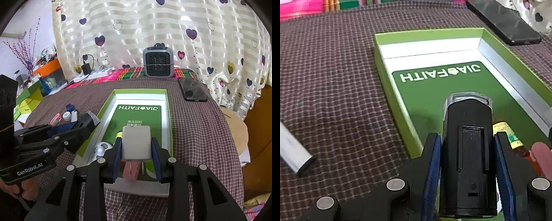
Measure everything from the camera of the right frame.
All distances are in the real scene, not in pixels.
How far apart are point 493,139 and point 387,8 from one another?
335 mm

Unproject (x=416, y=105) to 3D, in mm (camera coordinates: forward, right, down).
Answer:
(225, 1, -4)

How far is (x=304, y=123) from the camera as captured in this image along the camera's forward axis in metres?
0.204

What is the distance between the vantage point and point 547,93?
20.7 cm

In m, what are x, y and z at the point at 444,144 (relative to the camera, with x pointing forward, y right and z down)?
(0.117, 0.014, 0.017)

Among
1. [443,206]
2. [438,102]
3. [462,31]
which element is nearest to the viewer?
[443,206]

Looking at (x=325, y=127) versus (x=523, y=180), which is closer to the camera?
(x=523, y=180)

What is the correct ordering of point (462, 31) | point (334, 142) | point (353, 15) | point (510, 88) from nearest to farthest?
point (334, 142)
point (510, 88)
point (462, 31)
point (353, 15)

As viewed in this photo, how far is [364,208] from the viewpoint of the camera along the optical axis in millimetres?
73

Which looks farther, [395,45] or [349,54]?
[349,54]

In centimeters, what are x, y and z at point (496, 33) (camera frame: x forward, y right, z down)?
(34.5, 12.7, -12.3)

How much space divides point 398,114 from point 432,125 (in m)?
0.037

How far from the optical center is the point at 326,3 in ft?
1.254

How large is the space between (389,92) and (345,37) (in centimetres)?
14.5

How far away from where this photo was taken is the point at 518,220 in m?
0.065

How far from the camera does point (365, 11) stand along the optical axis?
364 mm

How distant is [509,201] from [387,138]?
5.50 inches

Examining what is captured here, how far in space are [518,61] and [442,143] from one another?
171 mm

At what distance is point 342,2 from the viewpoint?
0.386 m

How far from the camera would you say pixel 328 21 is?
0.333 meters

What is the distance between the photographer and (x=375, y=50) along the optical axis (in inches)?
9.74

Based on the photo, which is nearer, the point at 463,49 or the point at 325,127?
the point at 325,127

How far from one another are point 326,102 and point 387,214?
0.176 metres
